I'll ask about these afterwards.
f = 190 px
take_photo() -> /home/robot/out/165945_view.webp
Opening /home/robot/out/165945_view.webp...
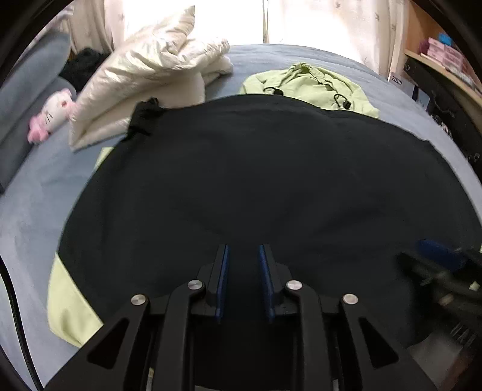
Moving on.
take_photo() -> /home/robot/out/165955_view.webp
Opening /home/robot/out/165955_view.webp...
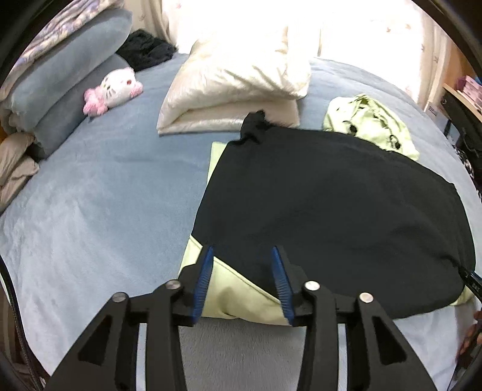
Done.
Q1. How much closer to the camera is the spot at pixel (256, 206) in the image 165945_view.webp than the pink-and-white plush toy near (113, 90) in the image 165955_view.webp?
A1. 28.1cm

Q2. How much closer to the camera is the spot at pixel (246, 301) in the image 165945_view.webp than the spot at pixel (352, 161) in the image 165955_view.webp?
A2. 14.1cm

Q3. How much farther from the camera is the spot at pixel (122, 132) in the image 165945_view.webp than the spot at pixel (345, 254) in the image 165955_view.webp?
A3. 6.9cm

